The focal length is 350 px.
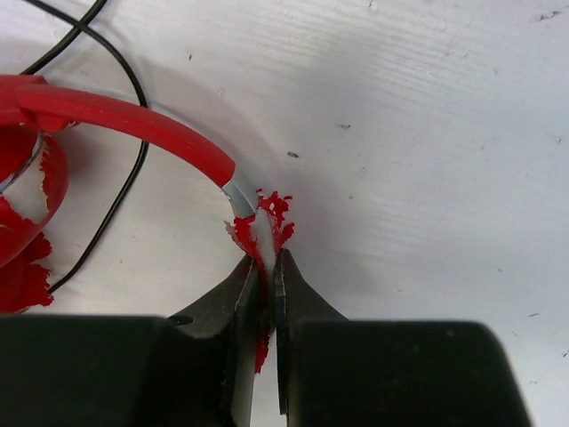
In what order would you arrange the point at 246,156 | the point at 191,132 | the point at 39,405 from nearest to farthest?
1. the point at 39,405
2. the point at 191,132
3. the point at 246,156

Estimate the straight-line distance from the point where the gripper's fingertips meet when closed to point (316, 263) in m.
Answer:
0.020

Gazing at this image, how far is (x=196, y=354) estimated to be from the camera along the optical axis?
0.148 feet

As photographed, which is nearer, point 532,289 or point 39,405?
point 39,405

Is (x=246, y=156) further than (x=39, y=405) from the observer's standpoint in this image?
Yes

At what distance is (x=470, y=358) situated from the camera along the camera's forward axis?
0.033 metres

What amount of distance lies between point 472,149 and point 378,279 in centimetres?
6.3

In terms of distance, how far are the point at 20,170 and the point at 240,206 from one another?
7.2 cm

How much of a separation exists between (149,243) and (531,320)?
16.9 cm

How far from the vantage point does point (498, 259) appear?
0.138 metres

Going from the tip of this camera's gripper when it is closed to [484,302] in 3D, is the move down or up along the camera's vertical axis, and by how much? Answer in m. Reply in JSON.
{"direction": "down", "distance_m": 0.019}

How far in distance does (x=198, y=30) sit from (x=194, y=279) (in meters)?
0.103

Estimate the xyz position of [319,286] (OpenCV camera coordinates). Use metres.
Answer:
(0.015, 0.030, 0.154)

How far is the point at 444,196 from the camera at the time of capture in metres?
0.131

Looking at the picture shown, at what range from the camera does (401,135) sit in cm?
12.5

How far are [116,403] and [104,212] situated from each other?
5.56 inches

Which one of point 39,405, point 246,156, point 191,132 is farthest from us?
point 246,156

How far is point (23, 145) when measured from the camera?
0.368 feet

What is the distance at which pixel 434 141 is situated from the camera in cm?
12.5

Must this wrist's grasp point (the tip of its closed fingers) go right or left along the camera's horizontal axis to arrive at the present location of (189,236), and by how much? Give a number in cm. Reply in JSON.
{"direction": "left", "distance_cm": 3.5}

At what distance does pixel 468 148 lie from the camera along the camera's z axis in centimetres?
12.4

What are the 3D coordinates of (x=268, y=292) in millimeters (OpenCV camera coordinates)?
(-4, 20, 95)

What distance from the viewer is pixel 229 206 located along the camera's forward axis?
14.5 cm

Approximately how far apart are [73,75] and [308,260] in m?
0.118

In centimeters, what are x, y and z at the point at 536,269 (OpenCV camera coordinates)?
(10.1, 2.0, 13.8)

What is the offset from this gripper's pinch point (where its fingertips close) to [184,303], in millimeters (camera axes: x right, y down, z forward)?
(-42, 24, 18)
